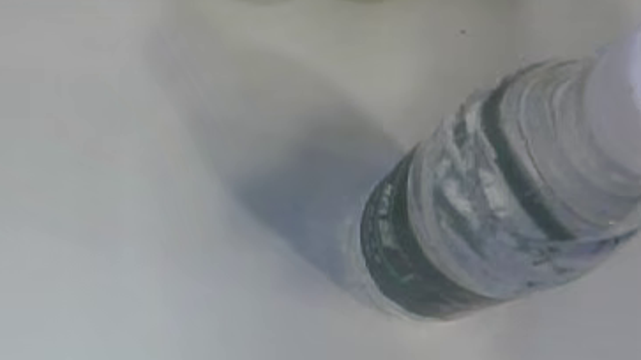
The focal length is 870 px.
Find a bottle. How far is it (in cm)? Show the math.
Pixel: (555, 165)
Endpoints: (494, 90), (623, 242)
Size in the image = sqrt((623 - 494)**2 + (242 - 90)**2) = 199 px
Physical size ~ 4.9 cm
Distance from the camera = focal length * physical size / size in the image = 870 * 4.9 / 199 = 21.4 cm
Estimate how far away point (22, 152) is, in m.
0.313
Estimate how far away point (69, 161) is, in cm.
31.6
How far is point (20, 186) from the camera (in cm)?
31.2
